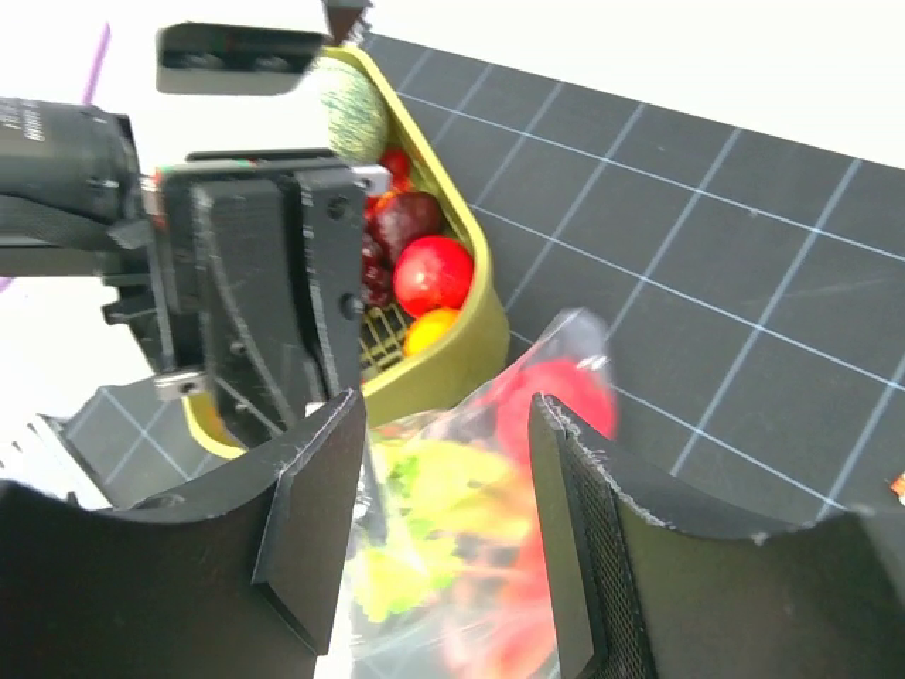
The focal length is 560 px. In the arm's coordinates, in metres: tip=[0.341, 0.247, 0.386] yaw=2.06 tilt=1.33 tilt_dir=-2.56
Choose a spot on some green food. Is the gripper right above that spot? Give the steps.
Green food: at (357, 109)
Where the gripper would land: (592, 537)
Offset right in the picture ~ -0.153 m
Offset up in the picture ~ 0.350 m
Picture right, in the arm's axes = (cos(yaw), sin(yaw)) = (cos(2.06), sin(2.06)) = (-0.470, 0.883)
Picture up, in the arm's axes = (-sin(yaw), cos(yaw)) = (-0.883, -0.470)
Move = offset right * picture right + offset up * picture up = -0.153 * (-0.470, 0.883) + 0.350 * (-0.883, -0.470) = (-0.237, -0.300) m
Target = tip + move = (0.341, 0.247) + (-0.237, -0.300) = (0.104, -0.053) m
Length of the move = sqrt((-0.237)**2 + (-0.300)**2) = 0.382 m
Lined up (within 0.02 m)? 0.382 >= 0.02, so no
